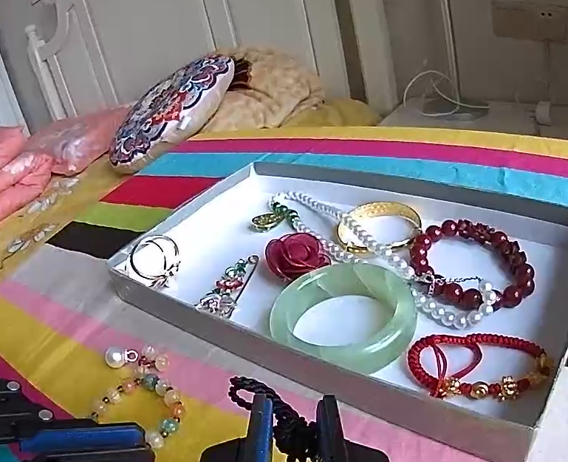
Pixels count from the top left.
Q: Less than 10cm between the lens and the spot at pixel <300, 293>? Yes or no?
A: no
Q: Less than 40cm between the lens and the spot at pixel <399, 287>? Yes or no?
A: yes
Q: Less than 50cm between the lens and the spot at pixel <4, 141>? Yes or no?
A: no
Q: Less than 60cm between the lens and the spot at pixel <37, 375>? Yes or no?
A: yes
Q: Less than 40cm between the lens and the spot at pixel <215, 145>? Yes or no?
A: no
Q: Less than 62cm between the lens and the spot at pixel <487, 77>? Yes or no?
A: no
